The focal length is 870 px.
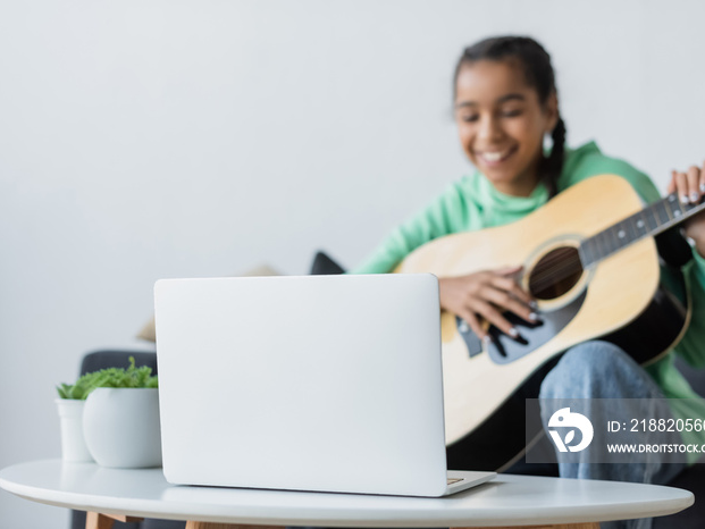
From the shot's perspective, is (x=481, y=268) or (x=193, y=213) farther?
(x=193, y=213)

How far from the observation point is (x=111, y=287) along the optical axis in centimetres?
264

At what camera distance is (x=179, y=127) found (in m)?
2.63

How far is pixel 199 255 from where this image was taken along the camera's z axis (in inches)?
101

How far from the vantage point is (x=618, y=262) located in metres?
1.95

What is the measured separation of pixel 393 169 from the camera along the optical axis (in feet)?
7.85

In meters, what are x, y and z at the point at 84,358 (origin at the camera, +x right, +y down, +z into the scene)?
(-0.61, 0.21, 2.00)

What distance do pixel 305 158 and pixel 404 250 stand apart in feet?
1.37

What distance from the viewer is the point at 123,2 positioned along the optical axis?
2.72 meters

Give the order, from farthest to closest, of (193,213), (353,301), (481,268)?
(193,213)
(481,268)
(353,301)

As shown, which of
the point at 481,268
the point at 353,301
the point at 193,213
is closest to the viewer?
the point at 353,301

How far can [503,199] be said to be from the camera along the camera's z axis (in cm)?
221

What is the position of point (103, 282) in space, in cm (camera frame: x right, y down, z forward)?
(-75, 5, 265)

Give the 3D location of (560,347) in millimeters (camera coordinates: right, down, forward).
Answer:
(454, 182, 1914)

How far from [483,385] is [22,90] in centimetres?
177

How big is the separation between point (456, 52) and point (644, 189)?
633 mm

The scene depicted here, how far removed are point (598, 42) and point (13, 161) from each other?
1803mm

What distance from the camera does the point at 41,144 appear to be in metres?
2.75

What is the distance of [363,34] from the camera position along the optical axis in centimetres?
247

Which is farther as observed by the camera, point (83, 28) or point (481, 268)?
point (83, 28)

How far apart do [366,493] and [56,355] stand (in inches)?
83.7

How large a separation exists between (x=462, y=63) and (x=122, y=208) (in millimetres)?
1112
